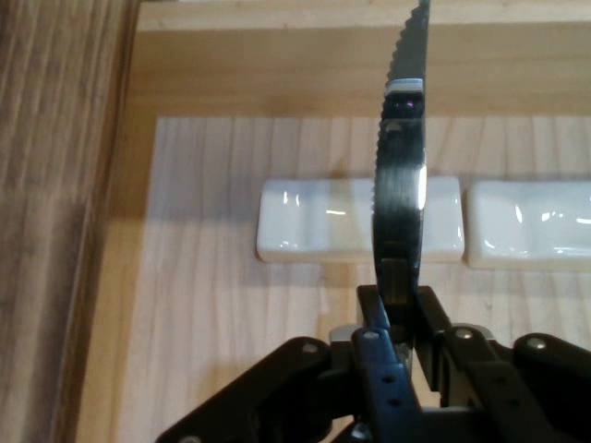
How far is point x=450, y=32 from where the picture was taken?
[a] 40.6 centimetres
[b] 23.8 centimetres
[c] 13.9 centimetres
b

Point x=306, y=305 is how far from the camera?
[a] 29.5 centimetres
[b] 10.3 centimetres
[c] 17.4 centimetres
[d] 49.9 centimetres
a

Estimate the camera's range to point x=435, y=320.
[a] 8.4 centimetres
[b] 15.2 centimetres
b

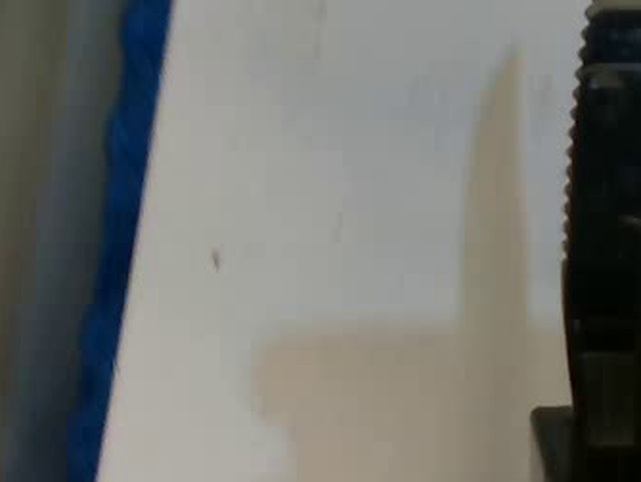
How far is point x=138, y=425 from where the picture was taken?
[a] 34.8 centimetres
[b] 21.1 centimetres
a

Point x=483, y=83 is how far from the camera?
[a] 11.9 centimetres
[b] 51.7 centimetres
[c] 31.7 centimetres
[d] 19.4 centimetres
c

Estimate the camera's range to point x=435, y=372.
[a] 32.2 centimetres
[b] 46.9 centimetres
a

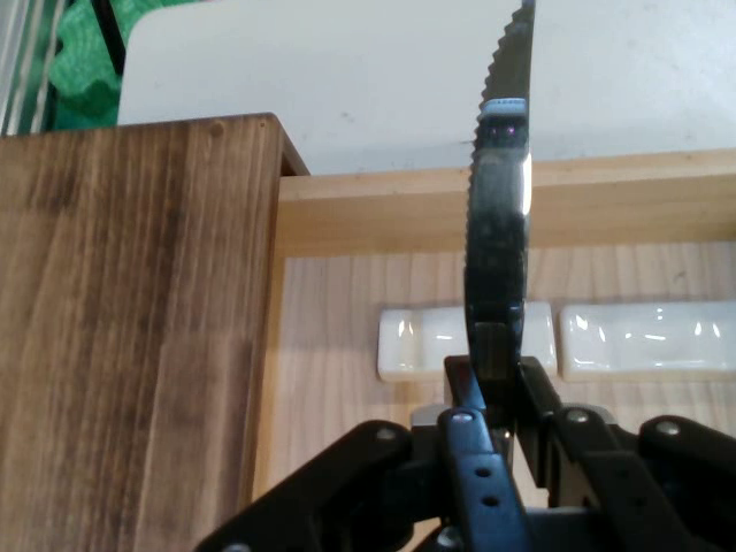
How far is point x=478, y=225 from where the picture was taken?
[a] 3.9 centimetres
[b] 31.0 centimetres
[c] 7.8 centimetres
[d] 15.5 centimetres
d

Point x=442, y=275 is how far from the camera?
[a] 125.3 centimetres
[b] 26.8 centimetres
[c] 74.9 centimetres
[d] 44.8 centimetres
d

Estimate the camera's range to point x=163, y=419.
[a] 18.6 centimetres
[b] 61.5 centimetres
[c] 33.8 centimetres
c

